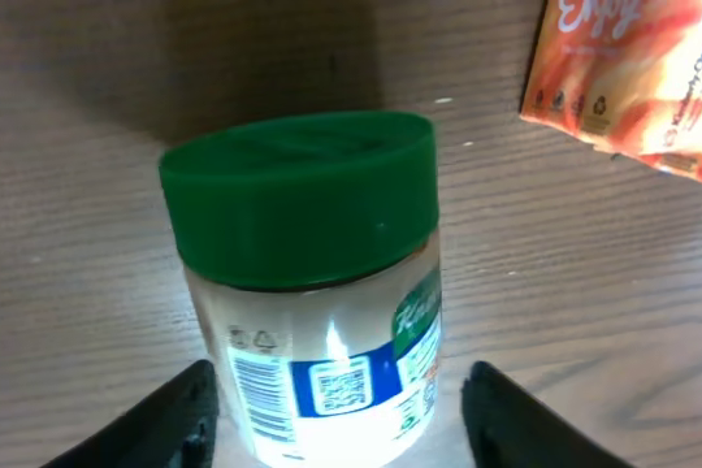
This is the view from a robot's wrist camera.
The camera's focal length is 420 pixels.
Query: The orange-and-white plastic-wrapped Kleenex tissue twin-pack seen at [638, 85]: move left or right to align with the gripper?
Result: Left.
Query: To get to the orange-and-white plastic-wrapped Kleenex tissue twin-pack seen at [638, 85], must the green cap seen at [300, 194] move right or left in the picture?
Result: Right.
Query: To avoid the green cap seen at [300, 194], does the gripper need to move down or up in the image?
Result: Down.
